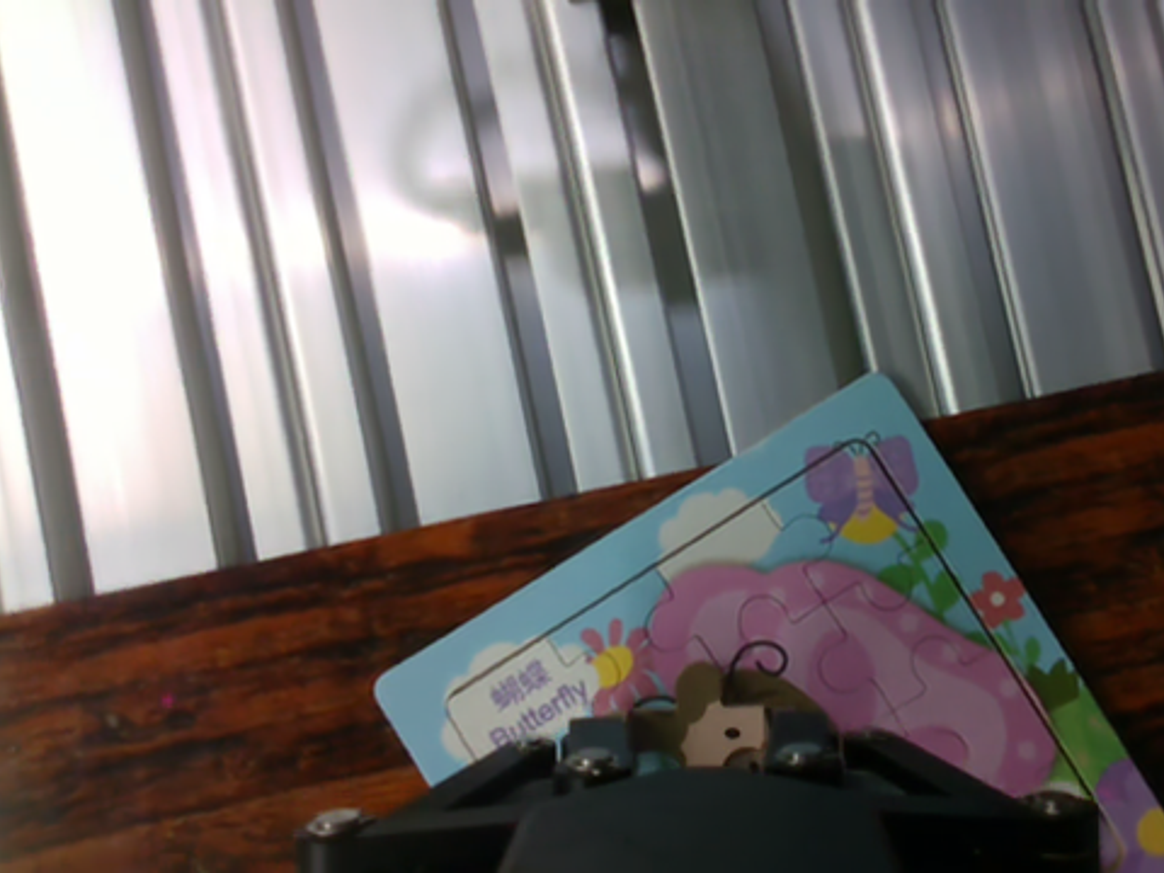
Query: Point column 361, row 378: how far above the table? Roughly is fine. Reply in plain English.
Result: It's 0 centimetres up.
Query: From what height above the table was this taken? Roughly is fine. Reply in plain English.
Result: The camera is at 28 centimetres.
